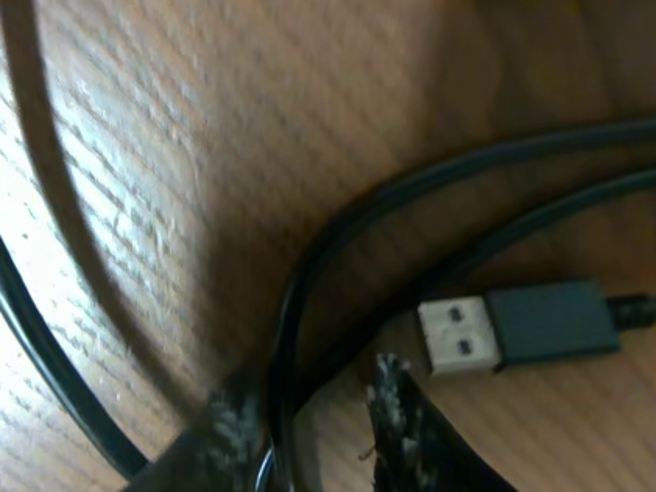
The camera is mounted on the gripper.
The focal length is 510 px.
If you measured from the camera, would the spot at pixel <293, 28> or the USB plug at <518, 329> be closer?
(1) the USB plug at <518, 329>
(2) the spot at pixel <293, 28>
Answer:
2
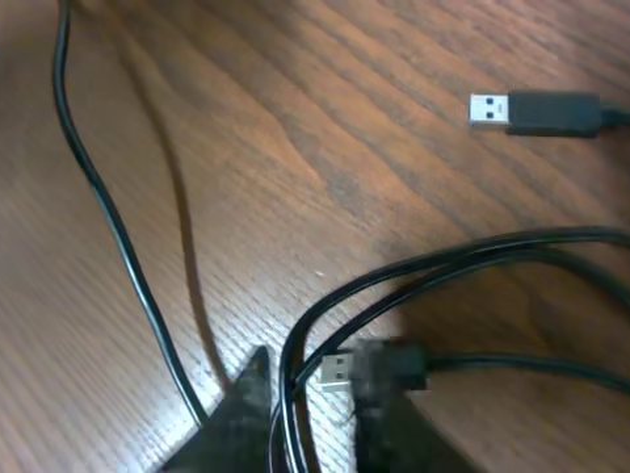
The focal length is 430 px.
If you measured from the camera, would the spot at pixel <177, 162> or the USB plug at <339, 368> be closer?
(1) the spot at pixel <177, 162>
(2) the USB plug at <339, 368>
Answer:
2
